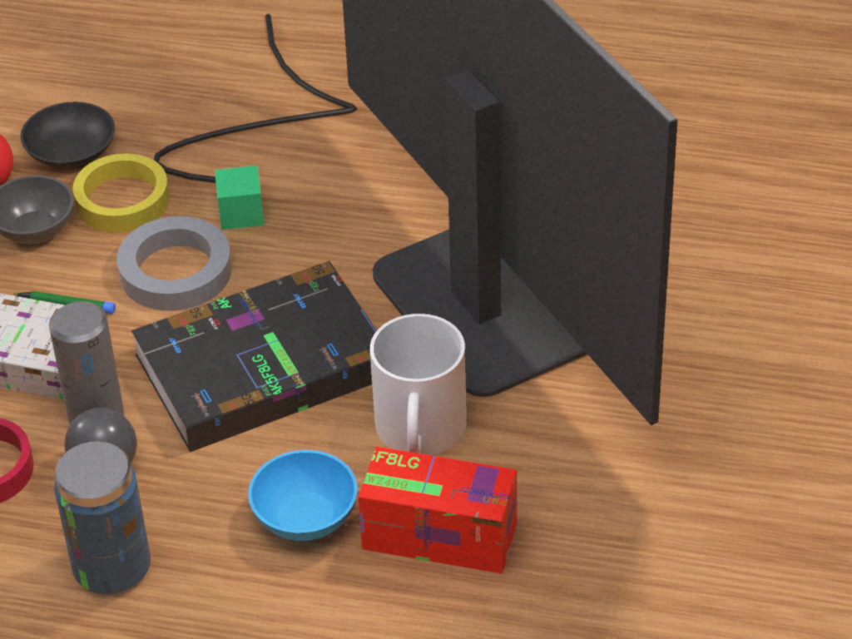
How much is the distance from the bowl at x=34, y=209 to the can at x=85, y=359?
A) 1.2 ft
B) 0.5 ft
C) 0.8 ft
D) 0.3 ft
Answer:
A)
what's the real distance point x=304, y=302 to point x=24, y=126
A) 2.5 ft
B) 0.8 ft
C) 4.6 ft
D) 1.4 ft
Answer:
D)
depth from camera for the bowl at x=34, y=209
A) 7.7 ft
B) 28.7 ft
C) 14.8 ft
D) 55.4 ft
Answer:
A)
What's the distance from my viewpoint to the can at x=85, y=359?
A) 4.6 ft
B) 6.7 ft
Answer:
B)
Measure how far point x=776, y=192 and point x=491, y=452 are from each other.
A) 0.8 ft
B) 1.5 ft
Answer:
B)
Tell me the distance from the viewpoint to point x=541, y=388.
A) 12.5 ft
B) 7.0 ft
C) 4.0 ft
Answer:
B)
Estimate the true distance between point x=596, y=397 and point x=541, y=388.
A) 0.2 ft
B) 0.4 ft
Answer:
A)
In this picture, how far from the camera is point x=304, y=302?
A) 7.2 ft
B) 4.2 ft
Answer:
A)
